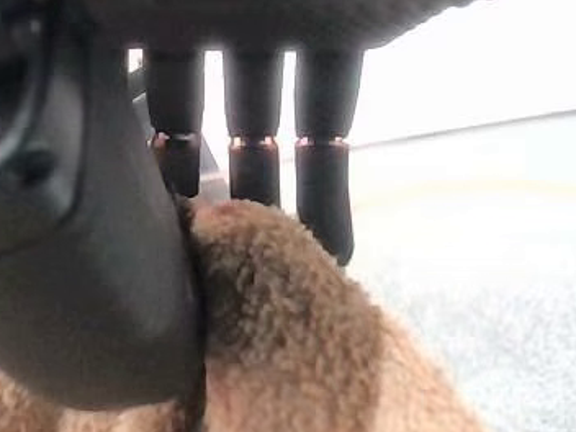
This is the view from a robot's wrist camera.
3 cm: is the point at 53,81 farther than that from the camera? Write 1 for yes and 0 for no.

1

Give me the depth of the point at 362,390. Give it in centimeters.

About 8.0 cm from the camera.

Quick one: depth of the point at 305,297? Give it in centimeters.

Around 8.0 cm.

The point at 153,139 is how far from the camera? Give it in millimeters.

The camera is 135 mm from the point at 153,139.

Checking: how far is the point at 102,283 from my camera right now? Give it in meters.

Roughly 0.064 m from the viewpoint.

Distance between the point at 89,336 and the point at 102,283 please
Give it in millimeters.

The distance is about 10 mm.

